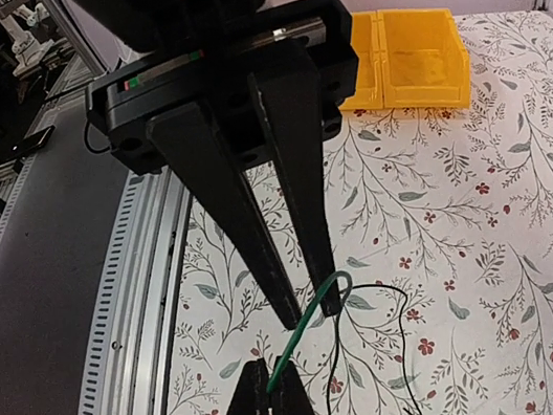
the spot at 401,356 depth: 31 centimeters
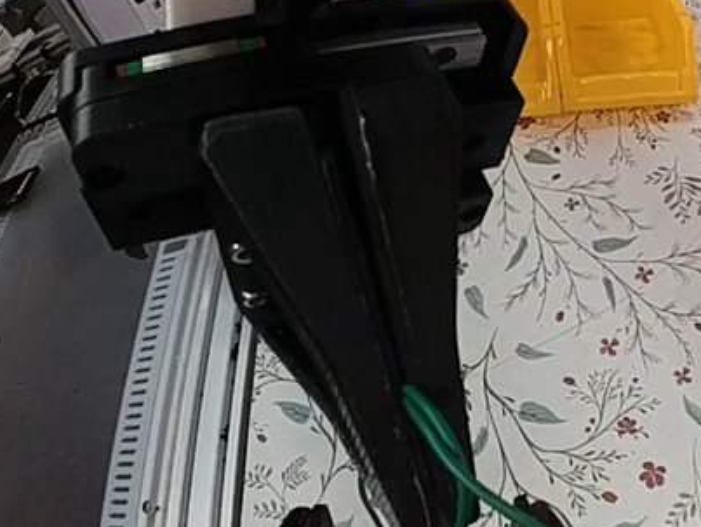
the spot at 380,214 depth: 10 centimeters
